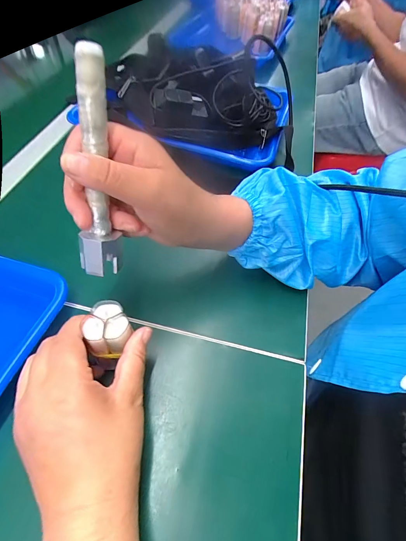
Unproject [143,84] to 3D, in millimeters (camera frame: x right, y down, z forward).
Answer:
(-93, -293, 461)

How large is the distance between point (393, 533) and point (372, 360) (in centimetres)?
10.4

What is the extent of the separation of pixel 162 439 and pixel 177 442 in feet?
0.039

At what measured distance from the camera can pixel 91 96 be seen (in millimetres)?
179

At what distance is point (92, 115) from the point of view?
18.4cm

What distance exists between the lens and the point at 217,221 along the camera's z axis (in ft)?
0.802

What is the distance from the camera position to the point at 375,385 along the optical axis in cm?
21.3

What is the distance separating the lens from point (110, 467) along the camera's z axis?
6.77 inches

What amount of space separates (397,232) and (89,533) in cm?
30.7

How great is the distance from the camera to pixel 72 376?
179mm

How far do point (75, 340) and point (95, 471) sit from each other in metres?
0.081

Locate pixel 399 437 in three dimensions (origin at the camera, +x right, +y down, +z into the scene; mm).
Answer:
(123, 105, 183)

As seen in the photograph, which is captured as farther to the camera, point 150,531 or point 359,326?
point 359,326

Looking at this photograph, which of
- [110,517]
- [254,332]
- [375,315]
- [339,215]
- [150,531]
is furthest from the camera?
[254,332]

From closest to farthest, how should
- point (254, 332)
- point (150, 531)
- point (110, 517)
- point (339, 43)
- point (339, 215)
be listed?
point (110, 517) < point (150, 531) < point (339, 215) < point (254, 332) < point (339, 43)

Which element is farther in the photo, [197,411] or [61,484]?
[197,411]

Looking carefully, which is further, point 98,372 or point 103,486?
point 98,372

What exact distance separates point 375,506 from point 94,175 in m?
0.272

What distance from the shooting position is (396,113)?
79.8 centimetres

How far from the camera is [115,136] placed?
0.669 ft

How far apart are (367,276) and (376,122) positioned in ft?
2.446

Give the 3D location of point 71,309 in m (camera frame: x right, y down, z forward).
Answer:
(-0.133, 0.039, 0.296)

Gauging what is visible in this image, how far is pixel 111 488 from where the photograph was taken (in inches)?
6.65
